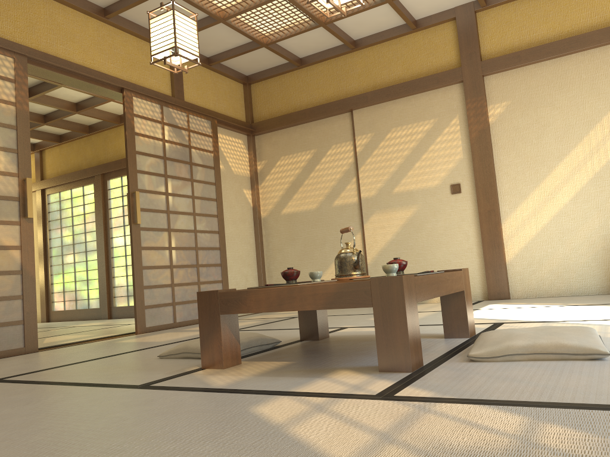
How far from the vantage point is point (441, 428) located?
1224 millimetres

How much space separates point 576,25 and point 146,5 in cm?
398

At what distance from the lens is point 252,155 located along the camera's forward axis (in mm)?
6639

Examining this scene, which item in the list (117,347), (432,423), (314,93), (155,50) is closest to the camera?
(432,423)

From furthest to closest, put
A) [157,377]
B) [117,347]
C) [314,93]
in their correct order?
[314,93]
[117,347]
[157,377]

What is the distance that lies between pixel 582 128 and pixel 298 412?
14.6 ft

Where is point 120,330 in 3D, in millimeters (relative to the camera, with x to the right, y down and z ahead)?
(-1854, 1027, 5312)

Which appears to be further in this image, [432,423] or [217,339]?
[217,339]

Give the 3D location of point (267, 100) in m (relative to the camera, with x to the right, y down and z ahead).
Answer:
(-0.48, -1.62, 6.65)

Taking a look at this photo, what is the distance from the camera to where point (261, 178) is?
6682 mm

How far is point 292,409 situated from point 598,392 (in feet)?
2.74

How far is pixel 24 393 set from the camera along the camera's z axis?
217 centimetres

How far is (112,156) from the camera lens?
809 centimetres

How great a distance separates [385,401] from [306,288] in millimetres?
706

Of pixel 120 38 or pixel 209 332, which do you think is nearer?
pixel 209 332

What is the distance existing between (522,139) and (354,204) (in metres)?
1.89

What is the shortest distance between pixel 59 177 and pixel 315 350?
734 cm

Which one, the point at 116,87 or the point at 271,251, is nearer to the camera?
the point at 116,87

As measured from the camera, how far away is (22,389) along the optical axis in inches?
89.1

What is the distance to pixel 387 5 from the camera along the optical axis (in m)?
5.26

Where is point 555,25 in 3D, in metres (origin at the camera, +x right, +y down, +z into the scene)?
(2.36, -1.91, 4.99)

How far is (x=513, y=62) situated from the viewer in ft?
16.7

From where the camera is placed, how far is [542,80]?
5.02m
